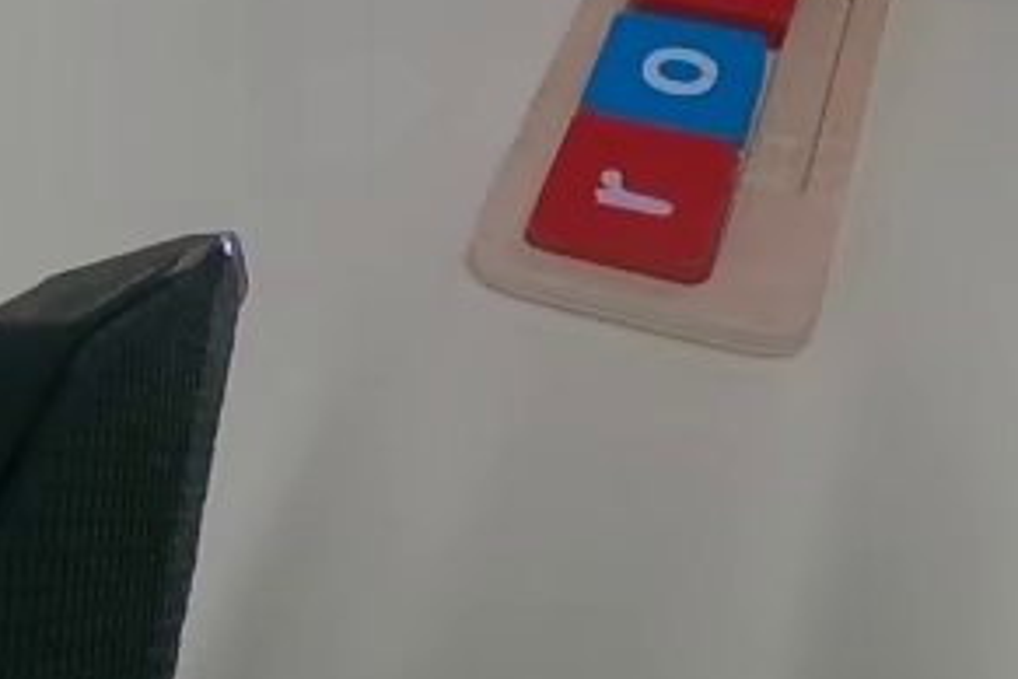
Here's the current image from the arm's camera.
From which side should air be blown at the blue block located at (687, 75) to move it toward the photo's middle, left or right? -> right
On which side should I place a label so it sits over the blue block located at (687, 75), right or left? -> right
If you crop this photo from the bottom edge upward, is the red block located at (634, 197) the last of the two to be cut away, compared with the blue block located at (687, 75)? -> no
